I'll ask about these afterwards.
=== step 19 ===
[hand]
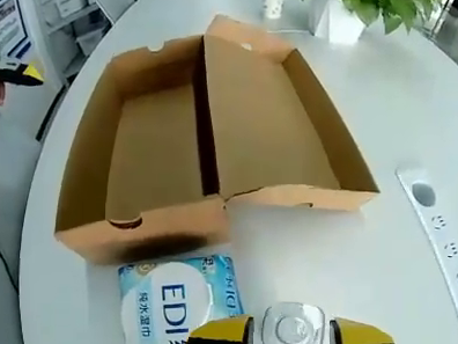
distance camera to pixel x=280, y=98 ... 0.314 meters
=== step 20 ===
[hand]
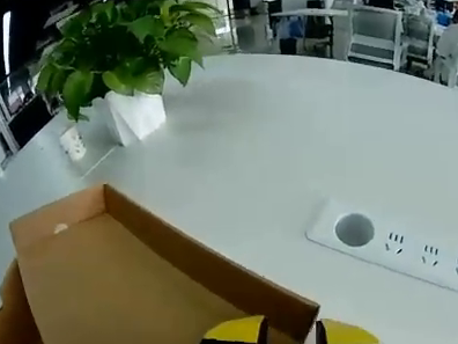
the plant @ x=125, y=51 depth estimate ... 0.363 meters
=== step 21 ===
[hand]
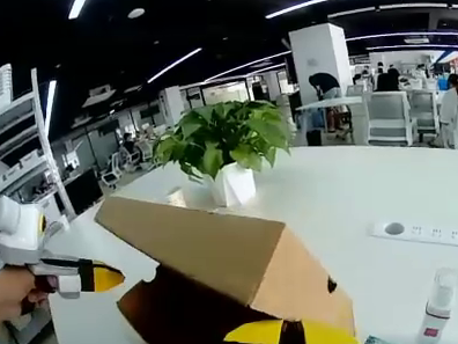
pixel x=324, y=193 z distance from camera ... 0.615 meters
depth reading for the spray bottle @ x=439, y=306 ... 0.129 meters
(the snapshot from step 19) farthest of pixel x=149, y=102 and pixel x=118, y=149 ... pixel x=149, y=102
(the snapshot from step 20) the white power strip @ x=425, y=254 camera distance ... 0.173 meters
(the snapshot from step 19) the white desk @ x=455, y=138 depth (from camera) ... 0.313 meters
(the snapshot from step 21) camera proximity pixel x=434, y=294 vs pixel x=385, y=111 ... pixel x=434, y=294
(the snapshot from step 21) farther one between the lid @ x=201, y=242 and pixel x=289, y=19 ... pixel x=289, y=19
